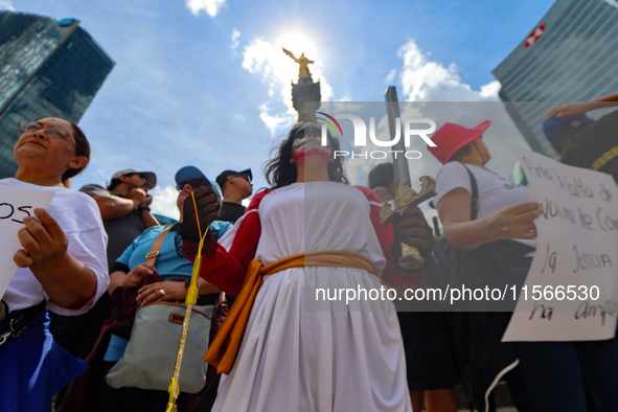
In reality, the shoulder bag is 1.0 feet wide.
Measured point to point, the orange sash located at column 250, row 291 and the shoulder bag located at column 164, row 345 are 1.5 feet apart.
Of the shoulder bag and the orange sash, the more remote from the camera is the shoulder bag.
